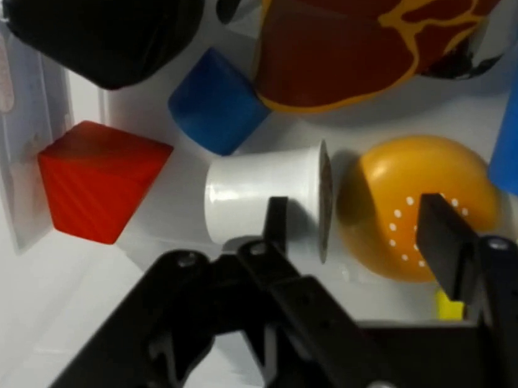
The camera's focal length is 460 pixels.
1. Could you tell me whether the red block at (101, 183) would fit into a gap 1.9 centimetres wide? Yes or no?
No
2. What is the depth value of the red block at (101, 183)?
17 centimetres
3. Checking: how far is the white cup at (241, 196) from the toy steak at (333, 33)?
7 centimetres
